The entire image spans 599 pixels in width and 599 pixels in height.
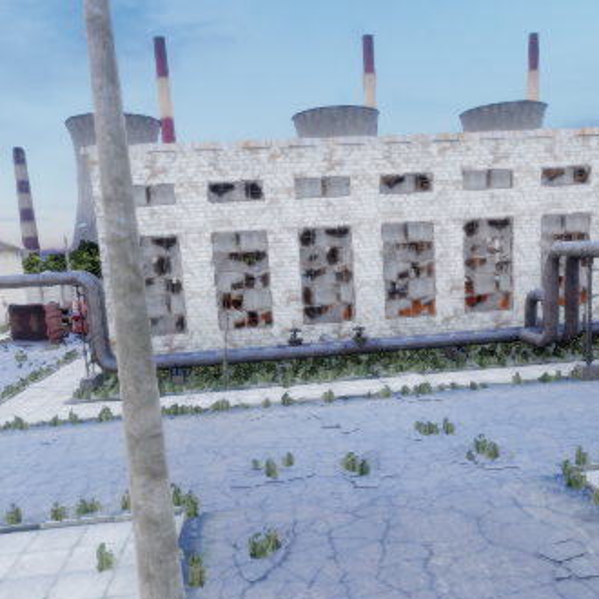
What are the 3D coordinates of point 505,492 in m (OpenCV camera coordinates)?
(4.61, 4.34, 12.46)

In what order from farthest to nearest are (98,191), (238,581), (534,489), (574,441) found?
(98,191) > (574,441) > (534,489) > (238,581)

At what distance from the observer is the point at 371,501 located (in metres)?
12.5

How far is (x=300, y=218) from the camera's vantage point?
3092 cm

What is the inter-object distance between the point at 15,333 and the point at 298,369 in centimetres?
2930

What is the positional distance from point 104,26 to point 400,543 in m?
9.39

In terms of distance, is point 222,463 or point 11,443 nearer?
point 222,463

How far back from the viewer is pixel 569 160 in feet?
105

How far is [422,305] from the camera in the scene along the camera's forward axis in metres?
34.9

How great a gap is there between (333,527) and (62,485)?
24.9 ft

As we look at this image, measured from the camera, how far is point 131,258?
6.22m

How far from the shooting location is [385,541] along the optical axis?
35.0 feet

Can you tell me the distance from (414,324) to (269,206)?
33.1 feet

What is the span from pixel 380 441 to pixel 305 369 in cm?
1043

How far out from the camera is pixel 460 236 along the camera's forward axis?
104 feet

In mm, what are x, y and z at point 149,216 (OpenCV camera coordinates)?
(-7526, -4044, 30252)

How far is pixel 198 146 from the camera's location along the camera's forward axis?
98.5ft

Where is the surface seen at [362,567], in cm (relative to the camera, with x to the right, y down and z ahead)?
(112, 474, 983)

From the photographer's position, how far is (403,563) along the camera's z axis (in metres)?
9.84

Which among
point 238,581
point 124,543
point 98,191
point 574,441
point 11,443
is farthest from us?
point 98,191

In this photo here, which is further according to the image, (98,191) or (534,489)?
(98,191)

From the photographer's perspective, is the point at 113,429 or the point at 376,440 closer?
the point at 376,440

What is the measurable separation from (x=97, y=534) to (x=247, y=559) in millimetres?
3635
